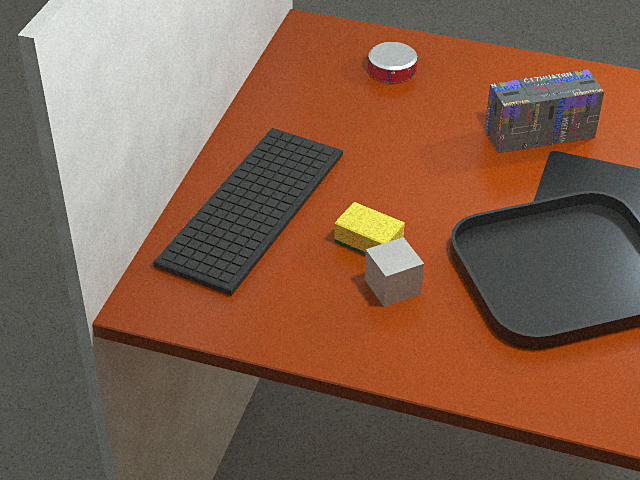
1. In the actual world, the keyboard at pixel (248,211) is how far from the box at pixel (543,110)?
It's about 1.6ft.
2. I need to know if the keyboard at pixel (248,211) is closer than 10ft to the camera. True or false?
True.
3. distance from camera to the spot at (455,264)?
It's about 5.7ft away.
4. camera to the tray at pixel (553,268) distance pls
5.6ft from the camera.
